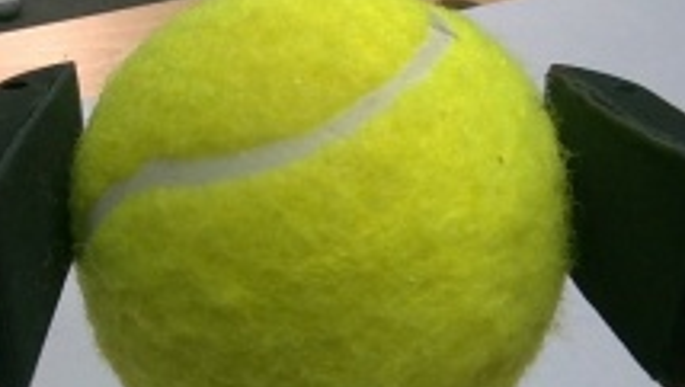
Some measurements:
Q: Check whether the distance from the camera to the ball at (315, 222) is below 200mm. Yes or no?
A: yes
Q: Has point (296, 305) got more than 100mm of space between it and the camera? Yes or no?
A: no
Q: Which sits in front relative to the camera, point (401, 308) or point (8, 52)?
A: point (401, 308)
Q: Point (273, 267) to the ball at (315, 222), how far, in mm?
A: roughly 7mm
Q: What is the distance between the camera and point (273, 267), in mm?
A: roughly 74mm
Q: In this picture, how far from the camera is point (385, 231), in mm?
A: roughly 74mm
